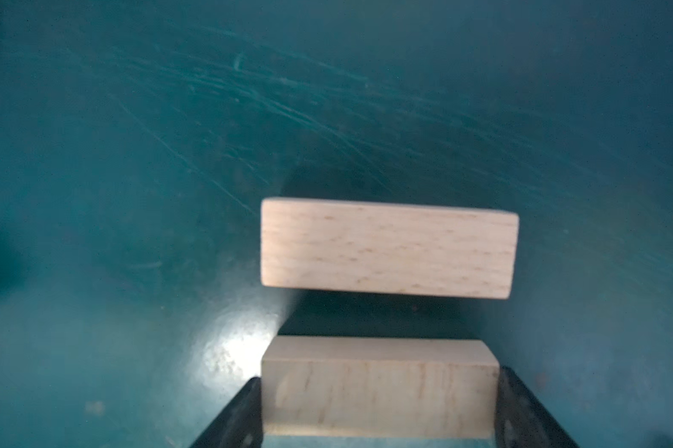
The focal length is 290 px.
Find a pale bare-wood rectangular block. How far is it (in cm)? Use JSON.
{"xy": [337, 245], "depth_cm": 8.3}
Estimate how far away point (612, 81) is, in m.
0.092
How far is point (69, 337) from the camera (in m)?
0.103
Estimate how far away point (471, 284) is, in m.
0.085
